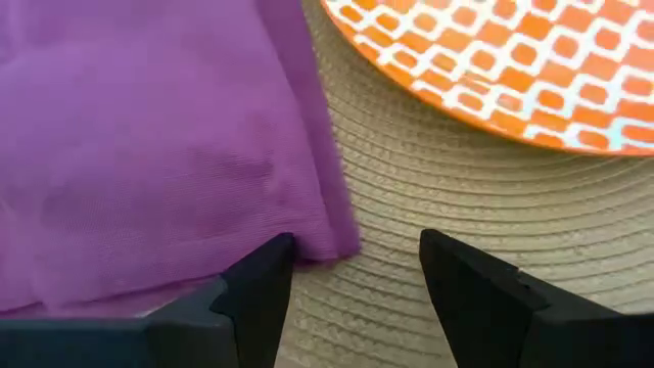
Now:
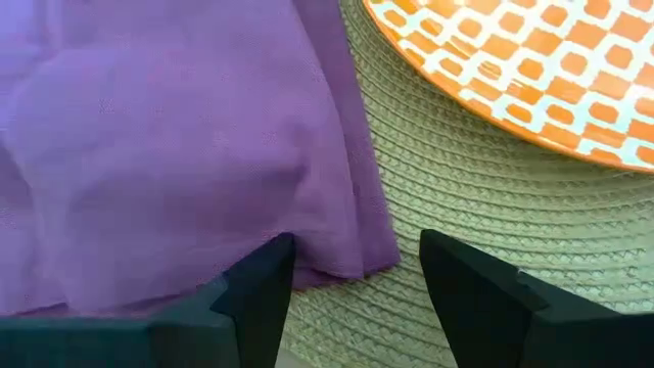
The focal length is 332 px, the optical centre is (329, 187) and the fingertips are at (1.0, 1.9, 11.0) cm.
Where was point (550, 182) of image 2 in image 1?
[502, 168]
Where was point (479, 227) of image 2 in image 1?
[438, 214]
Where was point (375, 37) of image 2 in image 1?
[335, 34]
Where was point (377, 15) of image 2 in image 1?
[332, 11]
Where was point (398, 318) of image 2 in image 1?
[359, 304]
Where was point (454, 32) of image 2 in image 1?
[409, 26]
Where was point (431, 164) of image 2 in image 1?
[392, 154]
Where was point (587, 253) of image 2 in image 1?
[538, 234]
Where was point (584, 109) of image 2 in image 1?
[531, 97]
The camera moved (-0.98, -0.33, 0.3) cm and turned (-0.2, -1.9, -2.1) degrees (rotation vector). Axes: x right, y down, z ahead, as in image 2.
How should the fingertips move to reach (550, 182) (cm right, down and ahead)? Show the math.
Match in image 1: (502, 168)
Lens distortion: small
With the camera's turn undone = (502, 168) rotated by (0.2, 1.9, 2.1) degrees = (517, 173)
Shift in x = 517 - 550 = -33 px
Pixels from centre = 517 - 329 = 188 px
Depth = (focal length * move right - pixels from centre * move ahead) / shift = (332 * (-0.98) - 188 * 0.3) / (-33) = (-325.36 - 56.4) / (-33) = -381.76 / (-33) = 11.6 cm
Right of the camera = (x - centre x) * depth / focal length = (550 - 329) * 11.6 / 332 = 7.7 cm
Down from the camera = (y - centre y) * depth / focal length = (182 - 187) * 11.6 / 332 = -0.2 cm
From the fingertips = (right, down, depth) - fingertips = (7.7, -0.2, 11.6) - (1.0, 1.9, 11.0) = (6.7, -2.1, 0.6) cm
Between the fingers? no
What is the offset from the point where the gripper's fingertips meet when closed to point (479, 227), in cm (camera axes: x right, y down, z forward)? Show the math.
Match in image 1: (438, 214)
Lens distortion: small
With the camera's turn undone = (438, 214) rotated by (0.2, 1.9, 2.1) degrees = (449, 217)
Shift in x = 449 - 479 = -30 px
Pixels from centre = 449 - 329 = 120 px
Depth = (focal length * move right - pixels from centre * move ahead) / shift = (332 * (-0.98) - 120 * 0.3) / (-30) = (-325.36 - 36) / (-30) = -361.36 / (-30) = 12.0 cm
Right of the camera = (x - centre x) * depth / focal length = (479 - 329) * 12.0 / 332 = 5.4 cm
Down from the camera = (y - centre y) * depth / focal length = (227 - 187) * 12.0 / 332 = 1.4 cm
From the fingertips = (right, down, depth) - fingertips = (5.4, 1.4, 12.0) - (1.0, 1.9, 11.0) = (4.4, -0.5, 1.0) cm
Between the fingers? maybe
